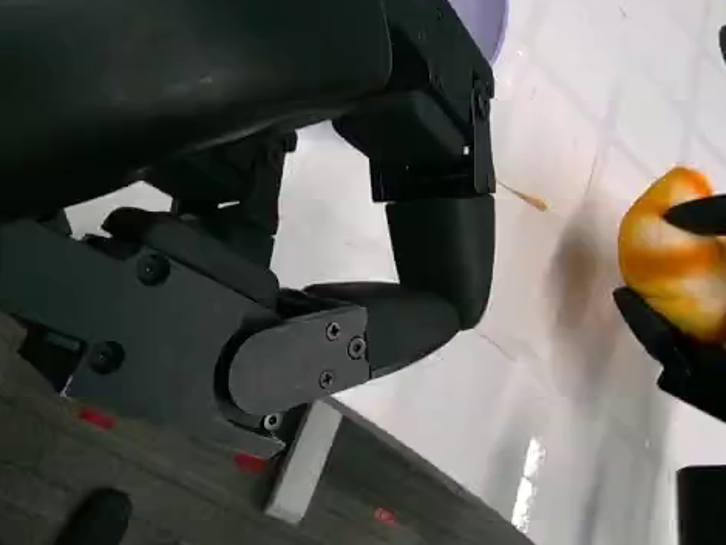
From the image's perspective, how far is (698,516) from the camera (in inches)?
8.69

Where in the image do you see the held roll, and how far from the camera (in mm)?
[689,274], 284 mm

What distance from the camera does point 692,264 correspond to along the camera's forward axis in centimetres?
28.3

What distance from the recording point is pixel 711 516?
21.8cm

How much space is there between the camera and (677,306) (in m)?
0.290
